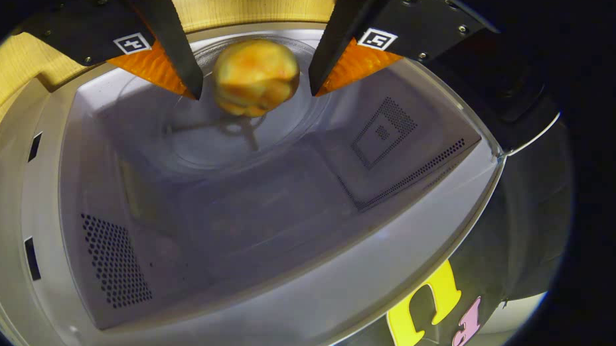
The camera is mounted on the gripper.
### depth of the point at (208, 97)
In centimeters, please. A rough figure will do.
17 cm

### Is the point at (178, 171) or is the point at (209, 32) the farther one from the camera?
The point at (178, 171)

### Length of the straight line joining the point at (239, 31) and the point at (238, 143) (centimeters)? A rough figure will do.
16 cm

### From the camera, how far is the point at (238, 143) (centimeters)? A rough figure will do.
26 cm

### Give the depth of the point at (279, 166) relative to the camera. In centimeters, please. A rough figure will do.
32 cm

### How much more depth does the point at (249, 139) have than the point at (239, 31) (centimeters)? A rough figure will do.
14 cm

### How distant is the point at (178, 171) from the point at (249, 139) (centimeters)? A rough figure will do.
10 cm

